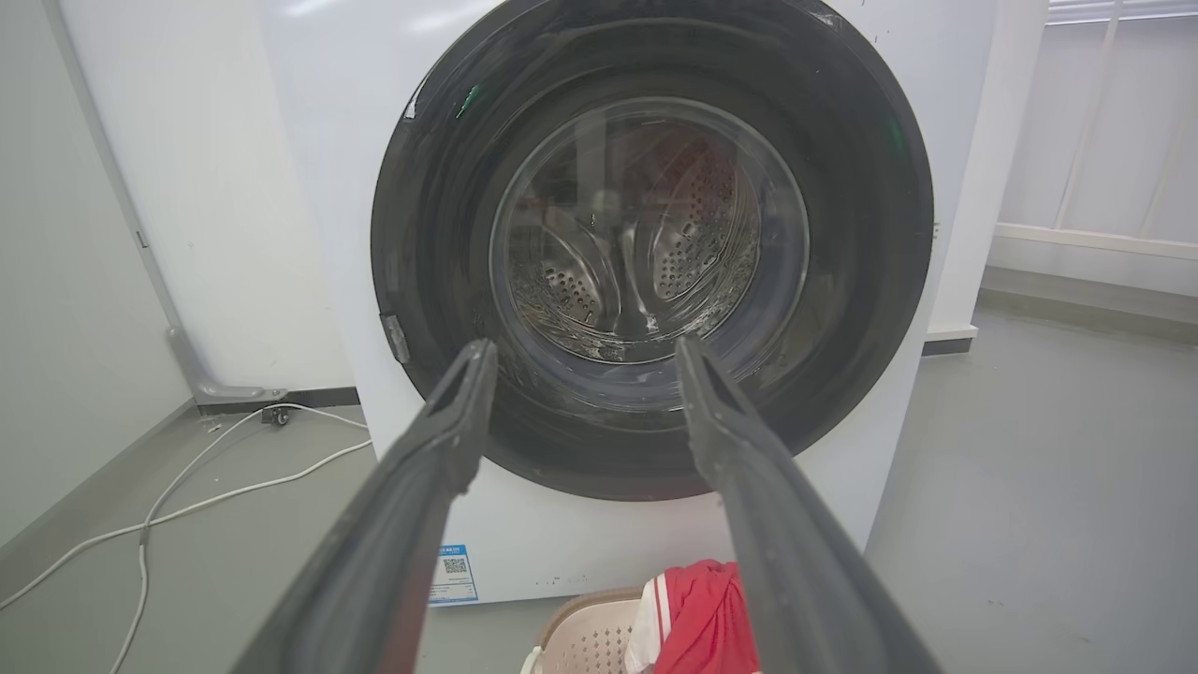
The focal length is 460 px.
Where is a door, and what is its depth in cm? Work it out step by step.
Location: (871, 234)
Edges: (371, 250), (929, 250)
Size in the image = 929 - 371 = 558 px
Actual size ≈ 48.6 cm
Distance = focal length × actual size / size in the image = 460 × 48.6 / 558 = 40.1 cm
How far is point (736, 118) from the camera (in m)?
0.381
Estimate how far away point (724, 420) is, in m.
0.070
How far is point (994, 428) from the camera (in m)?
0.916
